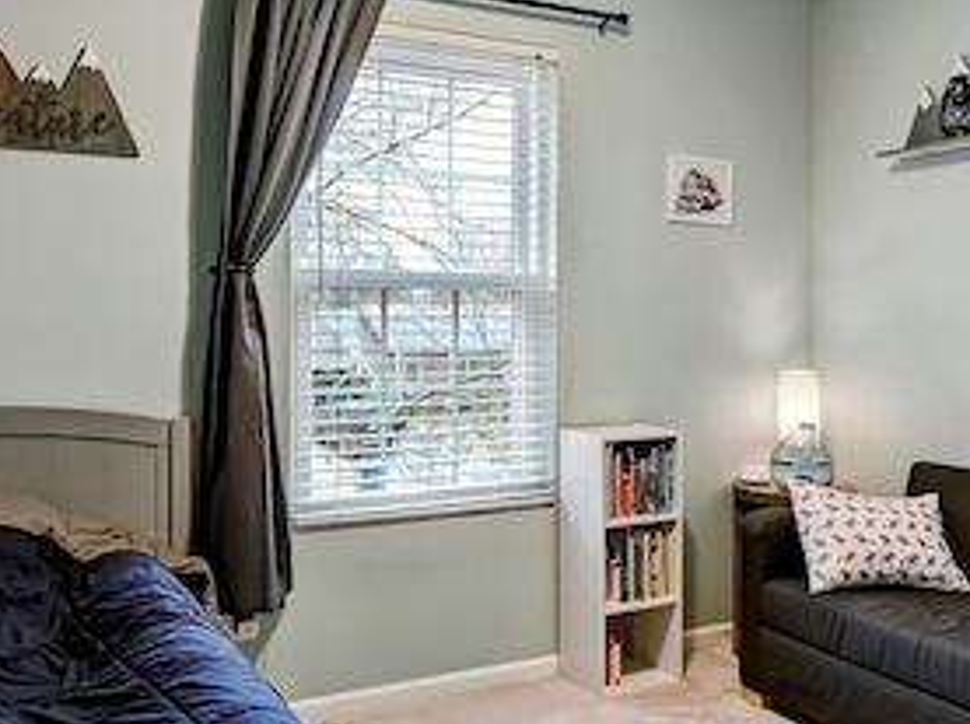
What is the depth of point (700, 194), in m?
4.043
